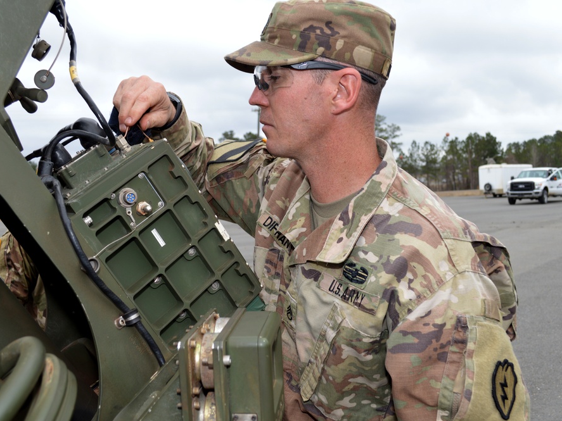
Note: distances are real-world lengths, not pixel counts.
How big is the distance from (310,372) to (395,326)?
0.40 meters

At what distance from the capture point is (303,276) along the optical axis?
86.2 inches

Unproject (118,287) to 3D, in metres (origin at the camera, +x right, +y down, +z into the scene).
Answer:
(-0.48, 0.23, 1.59)

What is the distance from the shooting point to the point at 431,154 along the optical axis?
5867cm

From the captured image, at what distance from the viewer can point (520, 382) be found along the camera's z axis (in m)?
1.78

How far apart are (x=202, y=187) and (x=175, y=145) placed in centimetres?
33

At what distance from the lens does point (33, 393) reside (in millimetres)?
1049

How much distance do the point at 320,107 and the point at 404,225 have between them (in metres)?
0.61

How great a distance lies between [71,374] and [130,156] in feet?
2.65

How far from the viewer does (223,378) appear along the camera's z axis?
3.98 ft

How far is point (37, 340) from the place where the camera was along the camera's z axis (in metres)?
1.09

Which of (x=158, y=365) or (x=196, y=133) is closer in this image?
(x=158, y=365)

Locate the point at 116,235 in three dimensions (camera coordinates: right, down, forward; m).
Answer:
(-0.51, 0.08, 1.68)

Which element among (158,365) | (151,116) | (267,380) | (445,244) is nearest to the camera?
(267,380)

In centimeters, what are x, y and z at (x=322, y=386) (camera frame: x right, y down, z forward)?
(16, 67, 207)

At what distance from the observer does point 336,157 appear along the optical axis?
2.33m

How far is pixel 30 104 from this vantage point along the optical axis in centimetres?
177

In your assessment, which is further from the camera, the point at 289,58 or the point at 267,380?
the point at 289,58

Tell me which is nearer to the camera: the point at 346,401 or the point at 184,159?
the point at 346,401

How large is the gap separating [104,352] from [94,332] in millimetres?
66

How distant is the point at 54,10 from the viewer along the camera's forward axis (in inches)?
65.1

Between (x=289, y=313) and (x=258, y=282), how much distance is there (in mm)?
276

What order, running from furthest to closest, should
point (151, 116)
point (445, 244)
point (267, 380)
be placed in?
point (151, 116) > point (445, 244) > point (267, 380)
